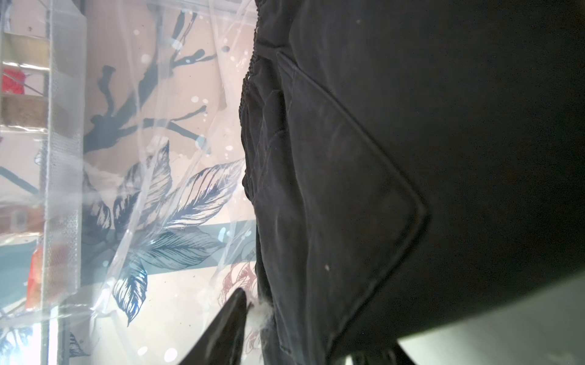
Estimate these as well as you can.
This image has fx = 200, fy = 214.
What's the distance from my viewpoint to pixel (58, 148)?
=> 11.5 inches
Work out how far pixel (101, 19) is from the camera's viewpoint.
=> 15.8 inches
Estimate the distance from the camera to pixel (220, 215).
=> 17.9 inches
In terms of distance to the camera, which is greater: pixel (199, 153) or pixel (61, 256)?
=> pixel (199, 153)
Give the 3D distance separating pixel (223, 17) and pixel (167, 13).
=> 4.6 inches
